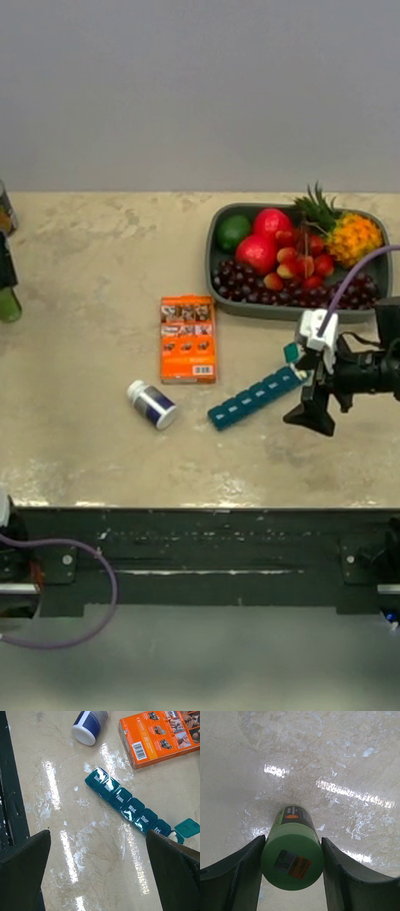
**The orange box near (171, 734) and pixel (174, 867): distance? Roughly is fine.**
29 cm

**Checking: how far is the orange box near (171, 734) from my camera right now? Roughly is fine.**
31 cm

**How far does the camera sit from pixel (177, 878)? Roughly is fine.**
9 cm

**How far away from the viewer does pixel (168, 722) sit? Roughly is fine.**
31 cm

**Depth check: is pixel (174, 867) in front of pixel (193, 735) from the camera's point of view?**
yes

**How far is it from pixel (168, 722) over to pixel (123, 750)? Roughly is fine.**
10 cm

